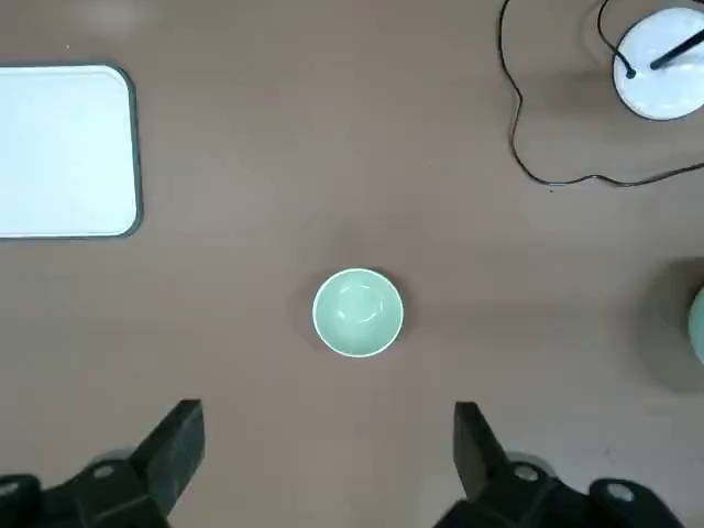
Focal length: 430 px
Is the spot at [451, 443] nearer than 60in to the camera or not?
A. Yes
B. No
A
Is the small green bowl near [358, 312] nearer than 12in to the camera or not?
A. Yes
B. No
B
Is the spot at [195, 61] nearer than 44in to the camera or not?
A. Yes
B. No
A
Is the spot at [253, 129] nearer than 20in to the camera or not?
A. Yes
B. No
B
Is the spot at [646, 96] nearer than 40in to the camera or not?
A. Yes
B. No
A
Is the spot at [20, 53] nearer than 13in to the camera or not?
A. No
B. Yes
A
